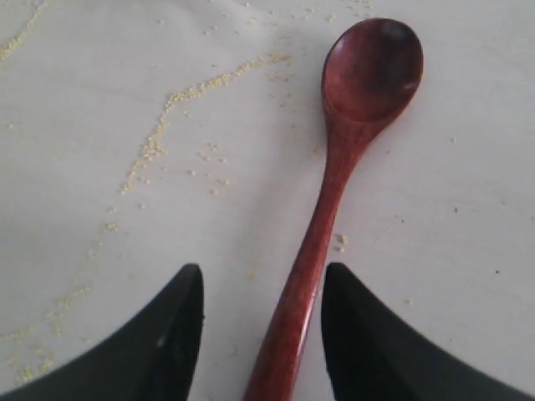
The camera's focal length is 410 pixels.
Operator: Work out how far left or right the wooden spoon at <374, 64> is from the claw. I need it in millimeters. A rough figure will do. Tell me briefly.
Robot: Looks like 50 mm to the right.
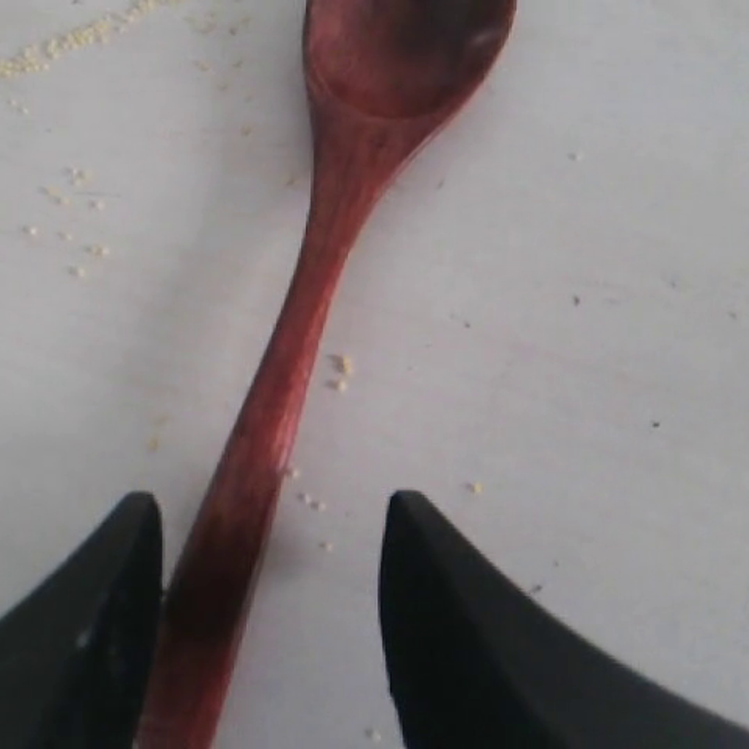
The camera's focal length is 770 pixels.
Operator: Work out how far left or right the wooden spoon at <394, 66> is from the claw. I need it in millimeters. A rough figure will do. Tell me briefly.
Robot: Looks like 25 mm to the right.
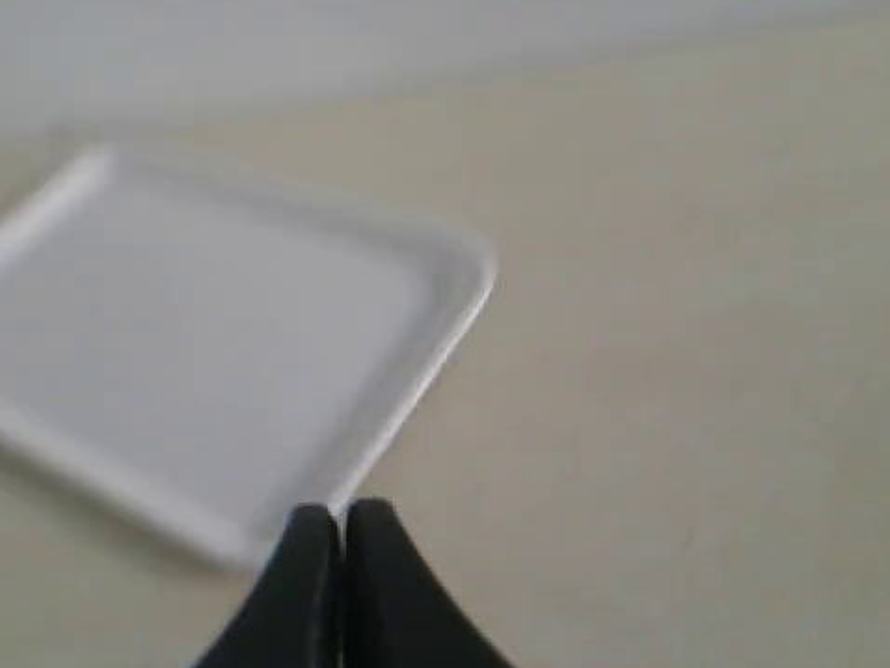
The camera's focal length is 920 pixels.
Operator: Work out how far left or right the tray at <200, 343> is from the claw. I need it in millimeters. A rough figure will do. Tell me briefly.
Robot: Looks like 59 mm to the left.
